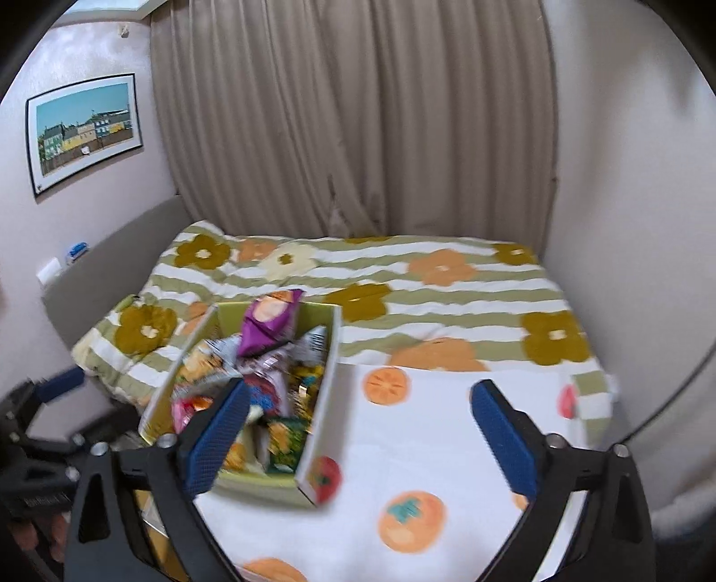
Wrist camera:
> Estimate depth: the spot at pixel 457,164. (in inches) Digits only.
46.0
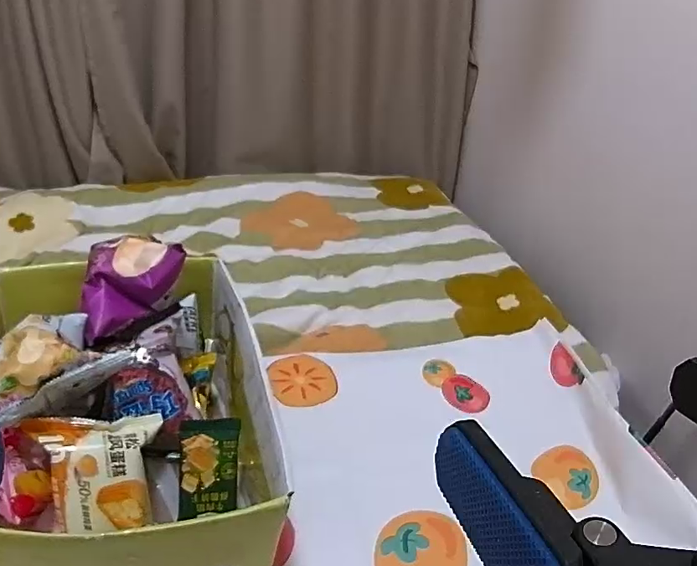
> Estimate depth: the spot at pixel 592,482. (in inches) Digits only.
19.3
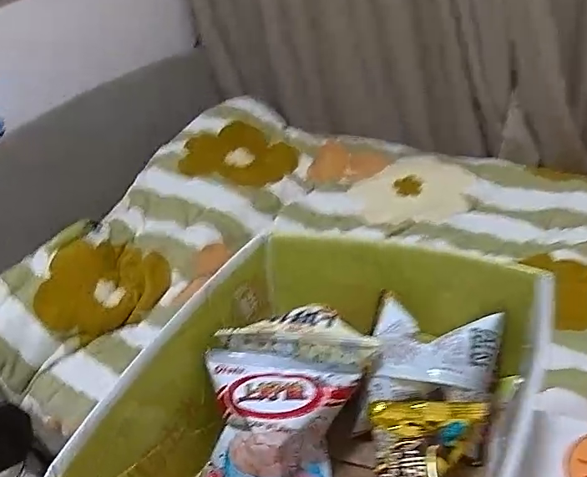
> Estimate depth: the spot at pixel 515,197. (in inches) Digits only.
42.4
